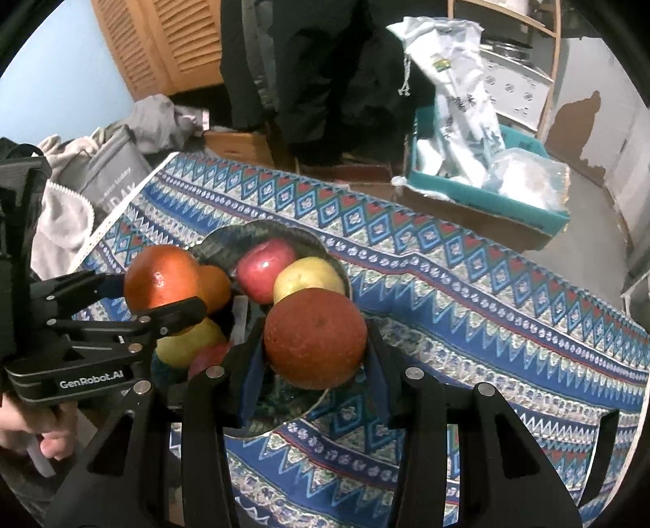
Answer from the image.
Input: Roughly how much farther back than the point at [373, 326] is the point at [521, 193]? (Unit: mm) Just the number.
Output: 230
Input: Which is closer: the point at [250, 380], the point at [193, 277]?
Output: point at [250, 380]
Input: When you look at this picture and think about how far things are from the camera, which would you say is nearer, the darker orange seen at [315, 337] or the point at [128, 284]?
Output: darker orange seen at [315, 337]
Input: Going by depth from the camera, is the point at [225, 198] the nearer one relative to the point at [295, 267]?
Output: no
